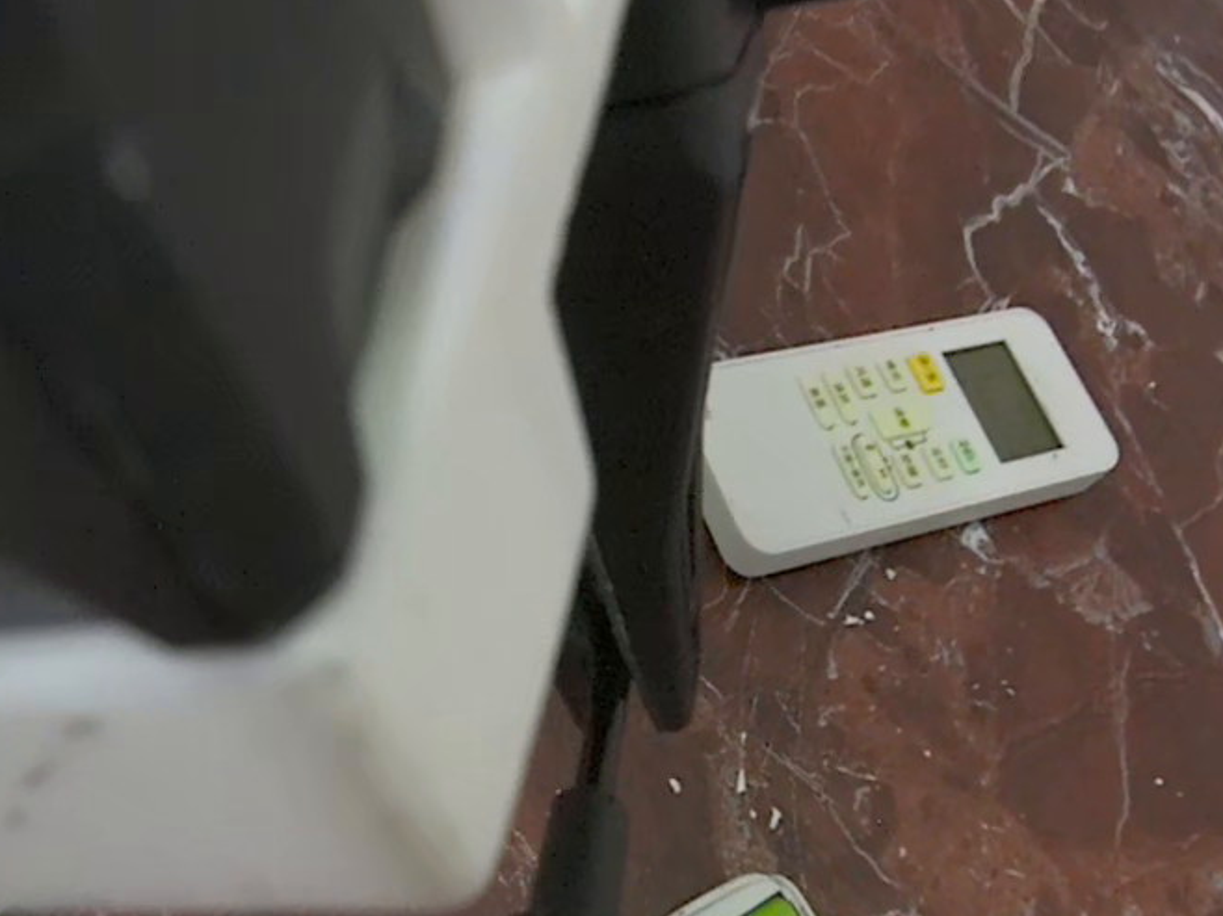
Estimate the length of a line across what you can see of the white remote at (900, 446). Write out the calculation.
True size ≈ 5.6 cm
Edge pixels: (871, 335), (922, 530)
Apparent size = √((922 − 871)² + (530 − 335)²) = 202 px
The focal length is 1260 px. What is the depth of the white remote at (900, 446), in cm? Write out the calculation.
Distance = focal length × true size ÷ apparent size = 1260 × 5.6 ÷ 202 = 34.9 cm
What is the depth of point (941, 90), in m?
0.440
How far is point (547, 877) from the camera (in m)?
0.123
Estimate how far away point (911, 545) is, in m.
0.348
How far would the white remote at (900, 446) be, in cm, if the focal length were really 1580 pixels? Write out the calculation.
Distance = focal length × true size ÷ apparent size = 1580 × 5.6 ÷ 202 = 43.8 cm
